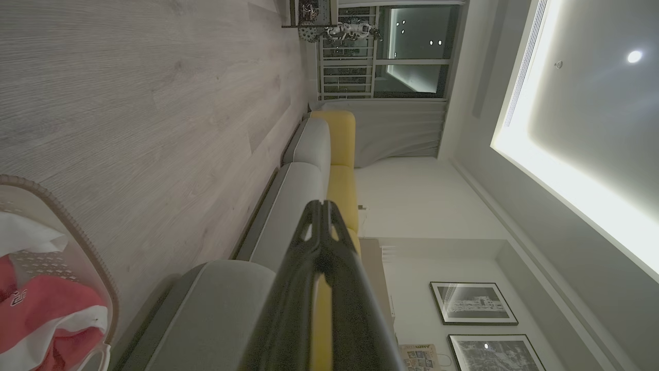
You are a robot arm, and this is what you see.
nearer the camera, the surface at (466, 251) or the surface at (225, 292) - The surface at (225, 292)
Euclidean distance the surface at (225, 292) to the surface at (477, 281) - 2.66 meters
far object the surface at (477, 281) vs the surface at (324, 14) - The surface at (324, 14)
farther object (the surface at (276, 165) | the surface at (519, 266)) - The surface at (519, 266)
